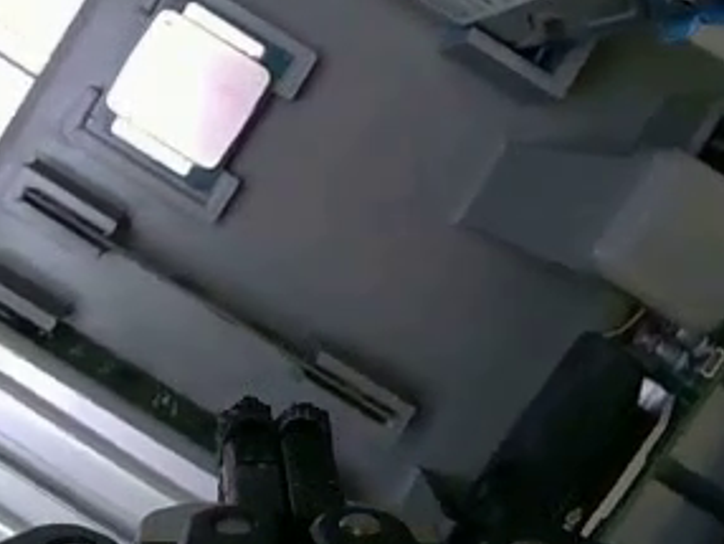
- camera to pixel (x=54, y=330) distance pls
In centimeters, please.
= 31.0
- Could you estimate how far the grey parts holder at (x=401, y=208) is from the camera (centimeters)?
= 33.5
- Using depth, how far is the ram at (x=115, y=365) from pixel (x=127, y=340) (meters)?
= 0.011
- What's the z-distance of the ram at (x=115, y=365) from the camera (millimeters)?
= 320
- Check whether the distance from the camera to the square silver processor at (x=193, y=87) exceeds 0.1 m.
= Yes
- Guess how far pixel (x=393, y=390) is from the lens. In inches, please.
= 13.5
